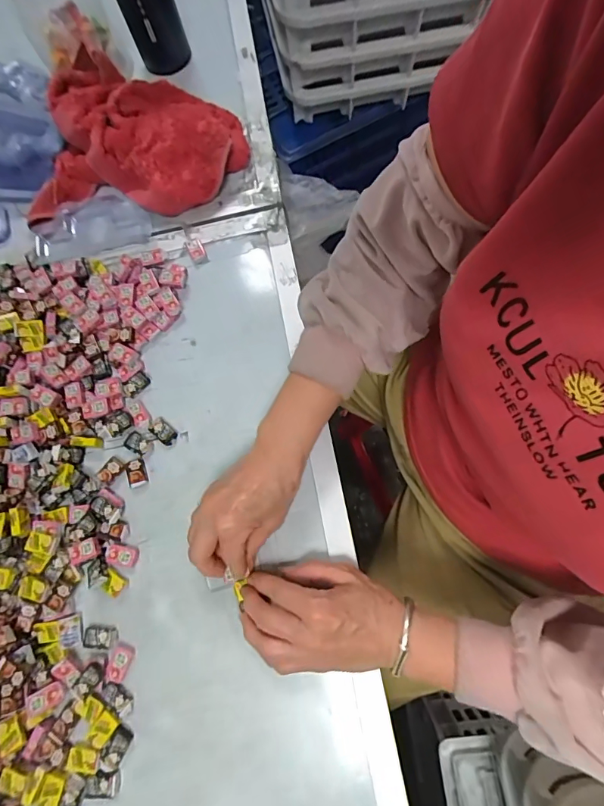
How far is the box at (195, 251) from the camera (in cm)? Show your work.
Edges: (191, 239), (201, 264)
Real span ≈ 3.0 cm
Span in the image = √((201 − 191)² + (264 − 239)²) = 27 px
Focal length ≈ 420 px
Depth = focal length × real span / span in the image = 420 × 3.0 / 27 = 46.7 cm
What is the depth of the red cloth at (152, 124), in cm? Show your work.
Edges: (56, 157), (250, 157)
Real span ≈ 22.2 cm
Span in the image = 250 − 56 = 194 px
Depth = focal length × real span / span in the image = 420 × 22.2 / 194 = 48.1 cm
